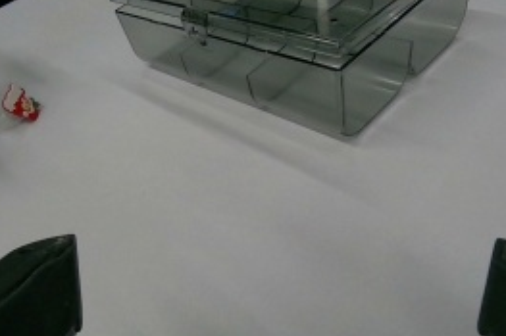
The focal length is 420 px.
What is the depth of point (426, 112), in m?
0.21
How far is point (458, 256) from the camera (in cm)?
15.9
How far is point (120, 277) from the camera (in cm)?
19.2
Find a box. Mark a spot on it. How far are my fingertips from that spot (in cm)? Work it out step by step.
Where the fingertips would meet: at (269, 241), depth ≈ 11.2 cm
Box: at (312, 50), depth ≈ 18.3 cm
Ahead = object depth − fingertip depth = 18.3 − 11.2 = 7.1 cm
Right of the fingertips ≈ 2.5 cm
Down from the fingertips ≈ -8.0 cm
Straight-line distance = √(ahead² + right² + down²) = √(7.1² + 2.5² + (-8.0)²) = 11.0 cm
